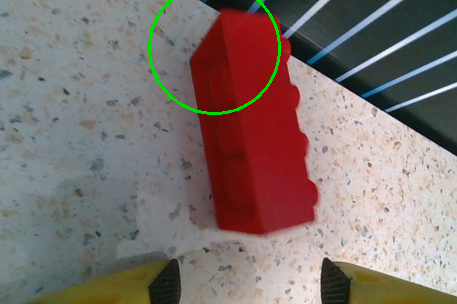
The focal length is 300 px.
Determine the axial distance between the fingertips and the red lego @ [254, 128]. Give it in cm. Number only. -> 1.7
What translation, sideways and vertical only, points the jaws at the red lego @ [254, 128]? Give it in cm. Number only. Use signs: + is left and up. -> [-0.1, 4.2]
